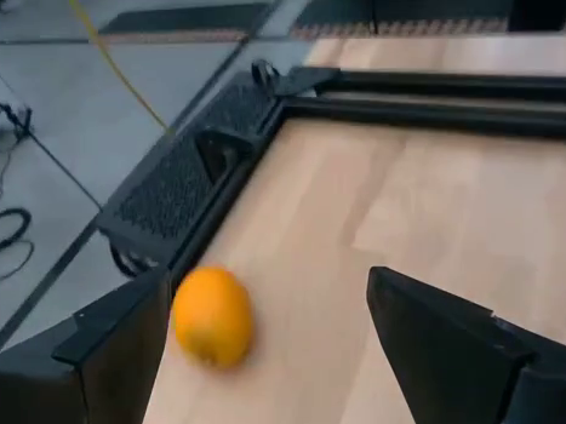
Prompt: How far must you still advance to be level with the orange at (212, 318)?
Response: Approx. 12.9 centimetres.

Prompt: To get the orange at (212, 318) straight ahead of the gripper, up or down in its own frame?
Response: Down.

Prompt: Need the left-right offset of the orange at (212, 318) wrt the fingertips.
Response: Left by 2.7 centimetres.

